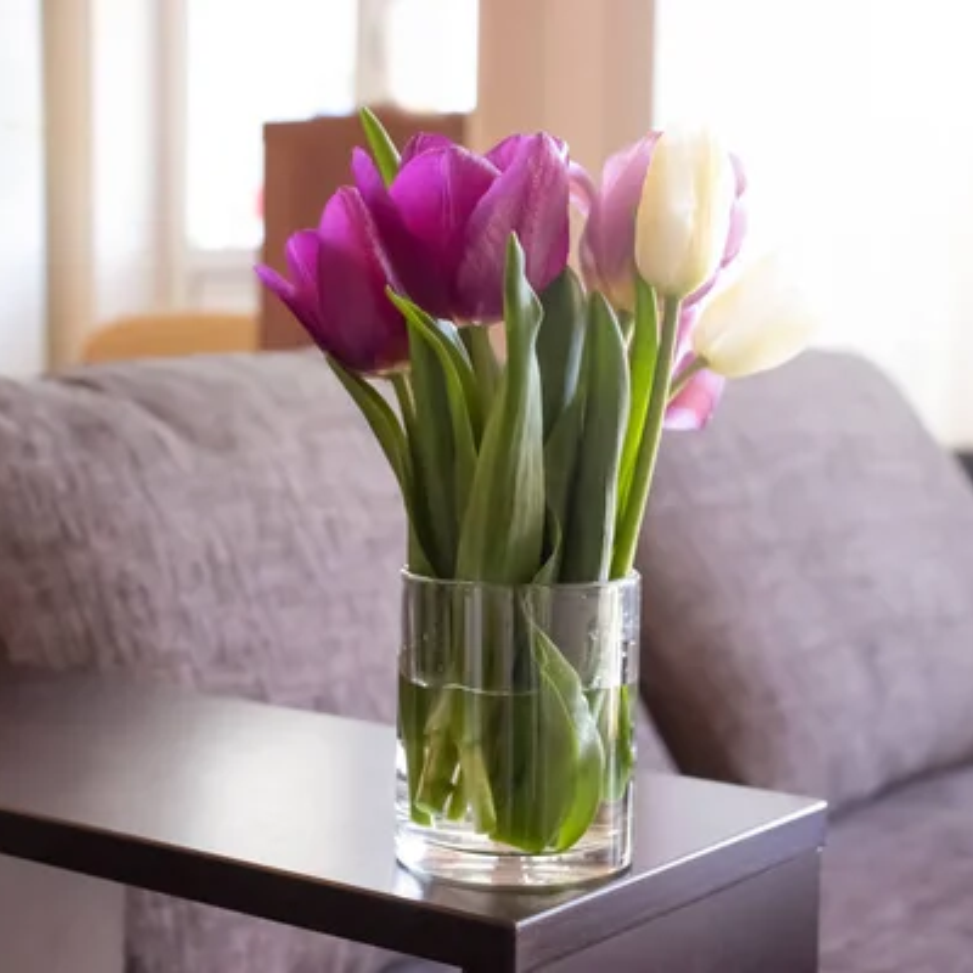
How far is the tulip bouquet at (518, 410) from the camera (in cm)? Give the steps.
Edges: (266, 284), (799, 284)
True size ≈ 19.8 cm
Size in the image = 799 - 266 = 533 px
Focal length ≈ 1800 px
Distance = focal length × true size / size in the image = 1800 × 19.8 / 533 = 66.9 cm
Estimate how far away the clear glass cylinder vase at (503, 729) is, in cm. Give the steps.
Edges: (522, 585), (522, 889)
True size ≈ 11.1 cm
Size in the image = 889 - 585 = 304 px
Distance = focal length × true size / size in the image = 1800 × 11.1 / 304 = 65.7 cm
